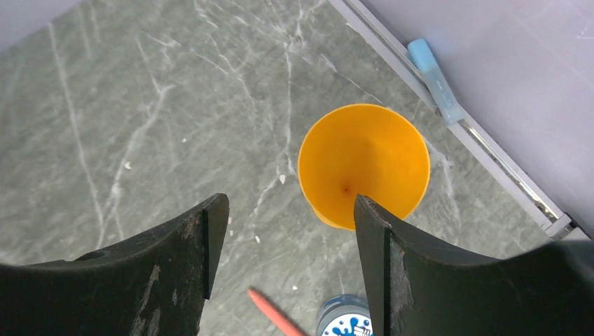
Q1. How far is the blue tube at <434, 81> from where the picture was taken?
A1. ~0.378 m

Q2. Tell me: the surface at <40, 197> or the surface at <127, 293>, which is nearer the camera?
A2. The surface at <127, 293>

Q3. Depth reading at the surface at <464, 34>?
A3. ~0.327 m

Q4. In this picture, how far from the camera is the surface at <199, 164>?
A4. ~0.369 m

Q5. Quick one: depth of the surface at <410, 70>?
A5. ~0.389 m

Q6. Give the depth of the surface at <497, 130> relative to the camera.
A6. ~0.369 m

Q7. Could you estimate how far the surface at <32, 108> is from the camera?
A7. ~0.398 m

Q8. Please estimate how far the surface at <497, 130> lies from the blue tube at <434, 81>.
A8. ~0.097 m

